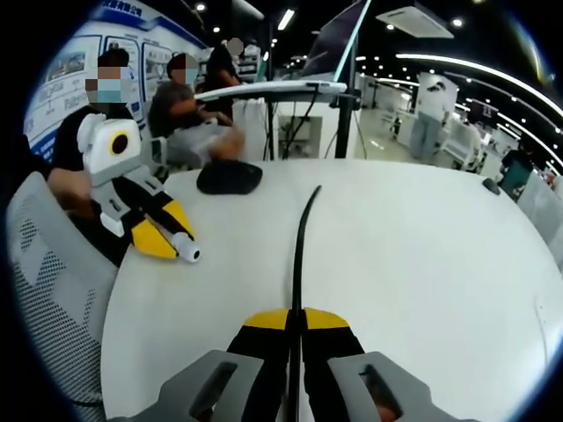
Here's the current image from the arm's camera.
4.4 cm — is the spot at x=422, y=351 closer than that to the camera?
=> nope
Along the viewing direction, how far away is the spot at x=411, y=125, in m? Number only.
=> 2.476
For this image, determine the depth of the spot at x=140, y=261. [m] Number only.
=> 0.149
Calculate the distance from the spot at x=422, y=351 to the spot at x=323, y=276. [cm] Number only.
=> 11.4
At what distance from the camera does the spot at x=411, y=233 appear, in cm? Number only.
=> 19.4
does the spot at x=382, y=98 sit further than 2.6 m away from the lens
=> yep
